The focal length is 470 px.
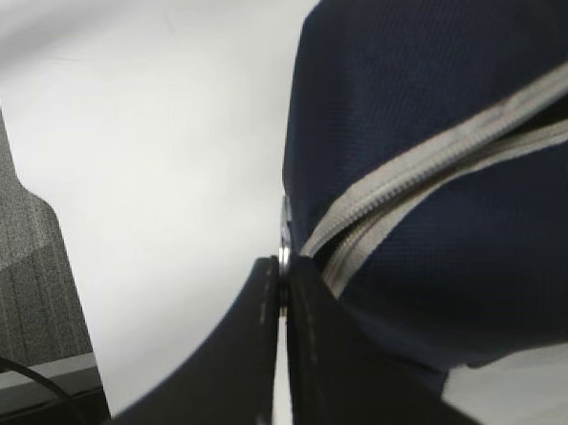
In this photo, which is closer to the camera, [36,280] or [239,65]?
[239,65]

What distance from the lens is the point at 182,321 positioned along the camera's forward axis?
0.343 meters

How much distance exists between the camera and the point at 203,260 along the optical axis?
358 mm

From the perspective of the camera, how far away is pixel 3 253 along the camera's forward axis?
1260 mm

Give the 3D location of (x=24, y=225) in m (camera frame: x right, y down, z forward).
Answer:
(-0.699, 0.035, 1.282)

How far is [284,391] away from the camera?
1.056 feet

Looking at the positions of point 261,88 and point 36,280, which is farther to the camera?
point 36,280

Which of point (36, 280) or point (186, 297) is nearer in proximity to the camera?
point (186, 297)

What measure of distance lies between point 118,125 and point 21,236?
3.354 ft

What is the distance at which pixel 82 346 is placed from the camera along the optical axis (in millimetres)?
1128

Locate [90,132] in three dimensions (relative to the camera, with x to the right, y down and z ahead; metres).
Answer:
(-0.174, -0.072, 0.421)

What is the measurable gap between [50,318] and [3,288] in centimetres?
16.8

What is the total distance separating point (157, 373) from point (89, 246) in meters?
0.116

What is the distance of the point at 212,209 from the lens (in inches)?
14.67

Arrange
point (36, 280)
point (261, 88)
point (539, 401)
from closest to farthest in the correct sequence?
point (539, 401) → point (261, 88) → point (36, 280)

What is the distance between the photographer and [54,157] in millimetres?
415

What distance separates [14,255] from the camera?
125.3 centimetres

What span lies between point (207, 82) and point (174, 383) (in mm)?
386

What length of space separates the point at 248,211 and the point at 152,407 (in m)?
0.305

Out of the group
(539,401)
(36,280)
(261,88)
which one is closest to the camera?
(539,401)

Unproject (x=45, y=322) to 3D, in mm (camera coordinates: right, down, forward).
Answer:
(-579, 266, 1168)

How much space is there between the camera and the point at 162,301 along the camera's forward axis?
0.351 meters

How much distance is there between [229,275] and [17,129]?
0.255 metres
